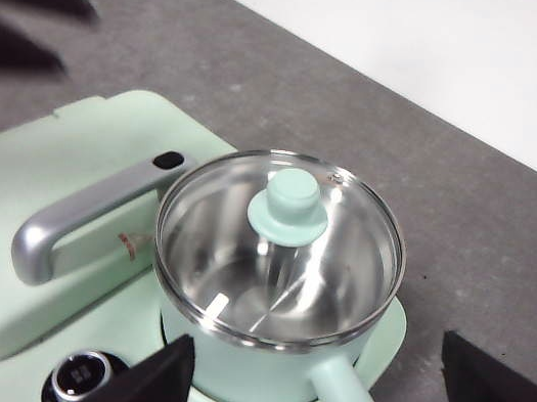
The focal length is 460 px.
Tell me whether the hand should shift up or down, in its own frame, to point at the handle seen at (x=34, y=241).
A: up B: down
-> B
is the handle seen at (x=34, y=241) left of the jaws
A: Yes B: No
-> A
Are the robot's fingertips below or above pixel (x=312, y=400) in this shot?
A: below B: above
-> B
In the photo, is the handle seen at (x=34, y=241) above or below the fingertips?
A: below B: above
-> B
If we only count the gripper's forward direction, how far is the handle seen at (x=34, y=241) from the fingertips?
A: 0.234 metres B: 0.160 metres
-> B
